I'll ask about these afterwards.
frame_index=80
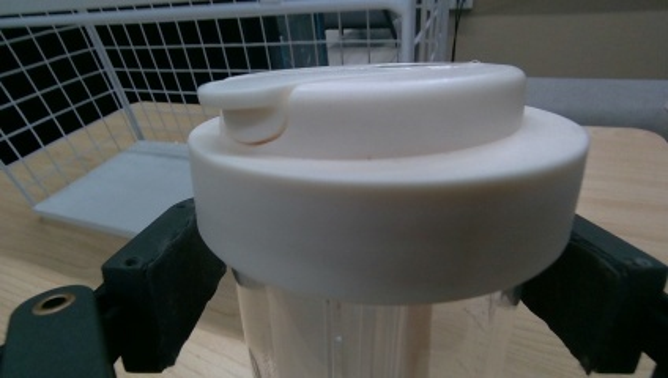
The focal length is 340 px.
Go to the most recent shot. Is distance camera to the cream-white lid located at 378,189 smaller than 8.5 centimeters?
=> Yes
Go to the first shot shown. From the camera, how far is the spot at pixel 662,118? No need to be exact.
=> 157 centimeters
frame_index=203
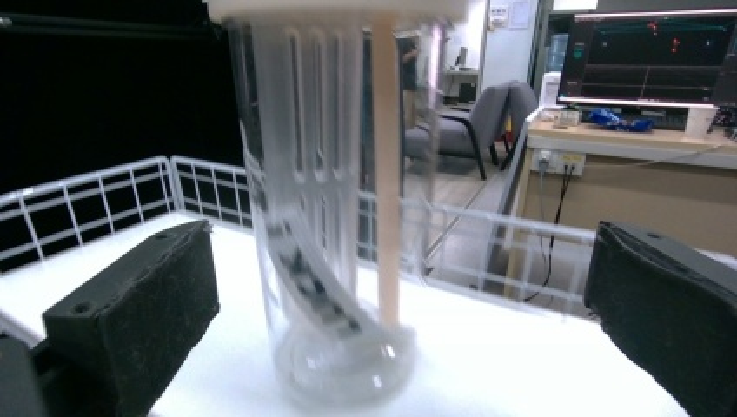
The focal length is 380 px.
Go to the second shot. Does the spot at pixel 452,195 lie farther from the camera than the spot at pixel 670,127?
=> Yes
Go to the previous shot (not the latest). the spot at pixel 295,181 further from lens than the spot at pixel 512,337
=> No
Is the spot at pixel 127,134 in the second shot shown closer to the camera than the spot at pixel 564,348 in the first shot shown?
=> No
